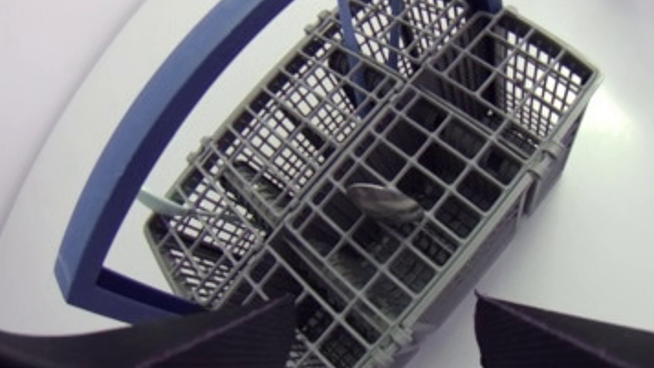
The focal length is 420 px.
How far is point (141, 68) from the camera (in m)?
0.453
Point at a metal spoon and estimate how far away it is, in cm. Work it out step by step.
Location: (383, 202)
Edges: (347, 191), (420, 215)
Apparent span = √((420 − 347)² + (215 − 191)²) = 77 px
Physical span ≈ 3.1 cm
Distance = focal length × physical span ÷ apparent span = 420 × 3.1 ÷ 77 = 16.9 cm
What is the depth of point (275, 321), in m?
0.093
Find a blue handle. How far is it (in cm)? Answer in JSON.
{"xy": [98, 290], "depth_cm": 11.0}
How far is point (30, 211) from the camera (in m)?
0.445
